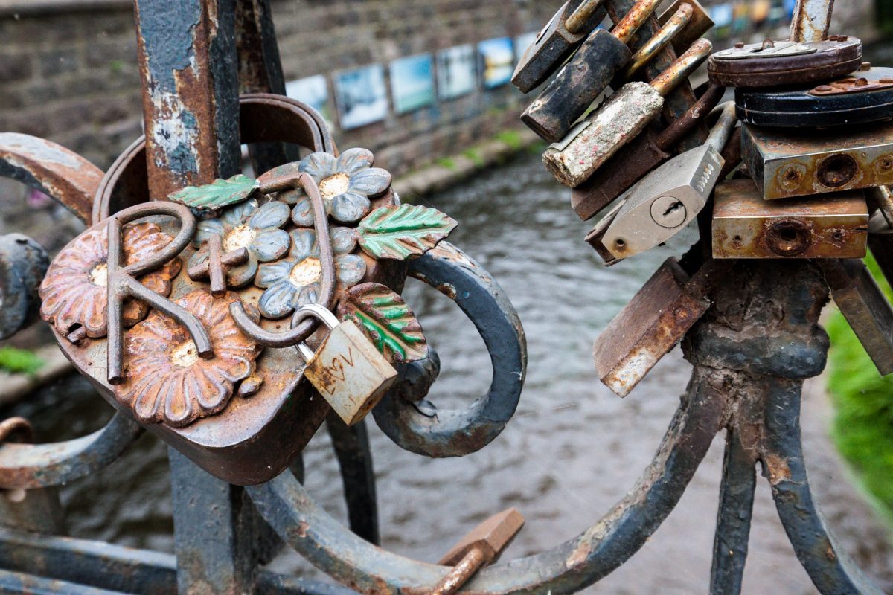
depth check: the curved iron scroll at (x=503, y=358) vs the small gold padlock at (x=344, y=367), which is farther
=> curved iron scroll
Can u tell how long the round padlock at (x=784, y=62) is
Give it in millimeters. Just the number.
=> 69
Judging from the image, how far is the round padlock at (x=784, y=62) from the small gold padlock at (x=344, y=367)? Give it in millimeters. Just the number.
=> 237
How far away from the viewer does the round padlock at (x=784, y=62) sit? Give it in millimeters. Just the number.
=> 529
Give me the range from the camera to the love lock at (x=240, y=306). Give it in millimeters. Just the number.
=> 583
